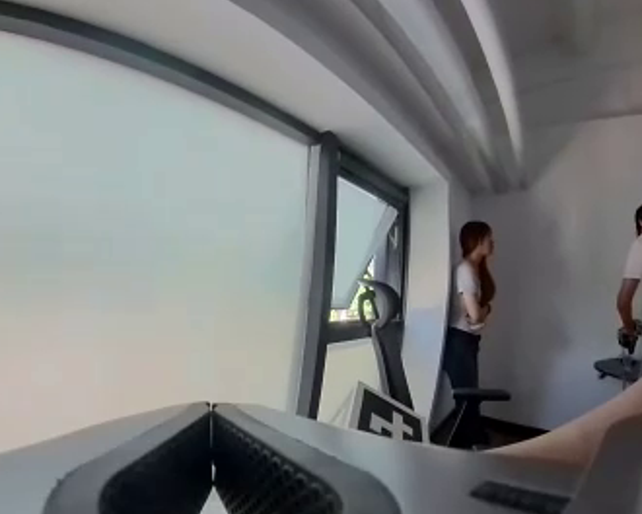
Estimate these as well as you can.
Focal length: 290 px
[request] At what distance from the camera does the spot at pixel [222, 394] appear? Report lengths in centimetres.
[reply] 93.3 cm.
[request] At what distance from the camera does the spot at pixel [327, 359] appear? Report lengths in centimetres.
[reply] 135.7 cm.
[request] At what distance from the camera does the spot at pixel [261, 269] appear? Report lengths in centimetres.
[reply] 105.9 cm.
[request] At what distance from the camera does the spot at pixel [174, 263] appear? Report lengths in centimetres.
[reply] 77.5 cm.
